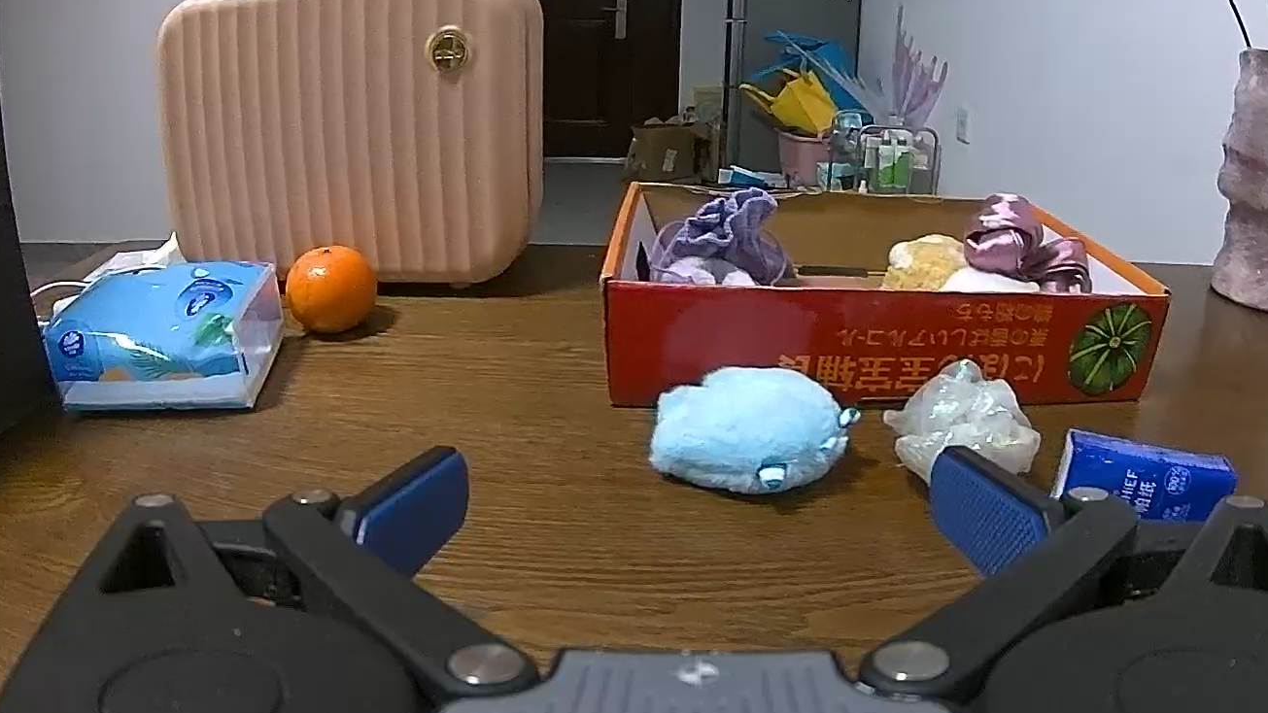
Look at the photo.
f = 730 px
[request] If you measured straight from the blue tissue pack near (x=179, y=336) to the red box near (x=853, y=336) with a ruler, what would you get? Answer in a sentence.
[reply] Between the blue tissue pack near (x=179, y=336) and the red box near (x=853, y=336), the distance is 360 mm.
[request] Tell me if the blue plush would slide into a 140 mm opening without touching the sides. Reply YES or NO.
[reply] YES.
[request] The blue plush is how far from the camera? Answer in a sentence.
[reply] Along the camera's viewing axis, the blue plush is 300 mm out.
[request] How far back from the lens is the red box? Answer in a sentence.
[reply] In this image, the depth of the red box is roughly 364 mm.
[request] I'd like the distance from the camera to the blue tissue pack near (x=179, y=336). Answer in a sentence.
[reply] The z-distance from the camera to the blue tissue pack near (x=179, y=336) is 315 mm.
